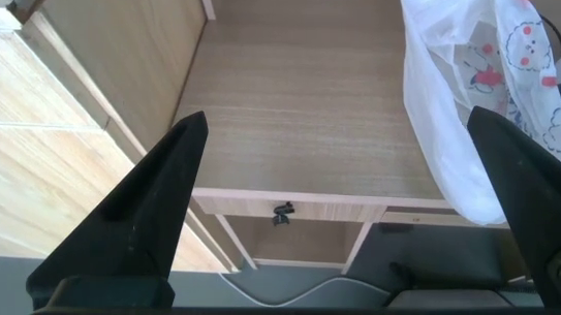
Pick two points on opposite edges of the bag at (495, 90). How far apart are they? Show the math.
Real size ≈ 19.2 cm
Opposite edges: (408, 113), (555, 75)
Size in the image = √((555 − 408)² + (113 − 75)²) = 152 px
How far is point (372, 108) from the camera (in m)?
0.49
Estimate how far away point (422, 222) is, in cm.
53.6
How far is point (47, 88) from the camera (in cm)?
29.0
